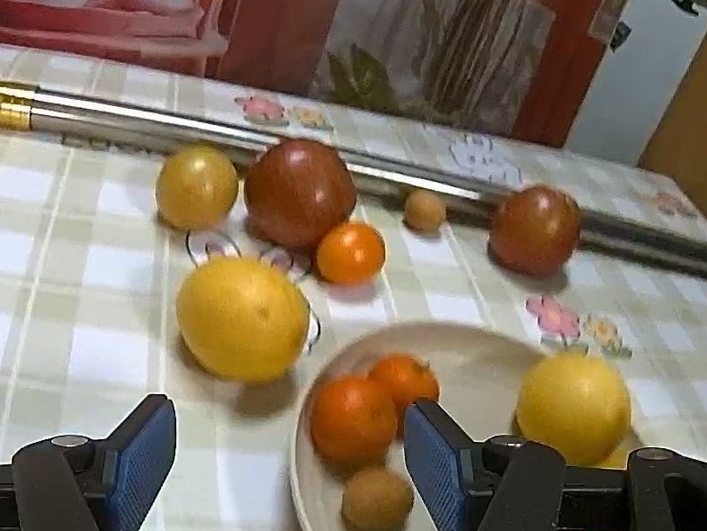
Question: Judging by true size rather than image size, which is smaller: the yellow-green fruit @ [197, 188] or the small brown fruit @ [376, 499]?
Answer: the small brown fruit

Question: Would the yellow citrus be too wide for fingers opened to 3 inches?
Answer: no

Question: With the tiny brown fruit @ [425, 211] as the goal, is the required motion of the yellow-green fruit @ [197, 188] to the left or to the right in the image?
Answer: right

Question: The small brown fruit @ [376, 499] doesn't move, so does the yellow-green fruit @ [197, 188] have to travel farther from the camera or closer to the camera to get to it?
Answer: closer

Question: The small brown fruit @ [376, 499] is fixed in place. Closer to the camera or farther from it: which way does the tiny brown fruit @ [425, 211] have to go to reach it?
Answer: closer

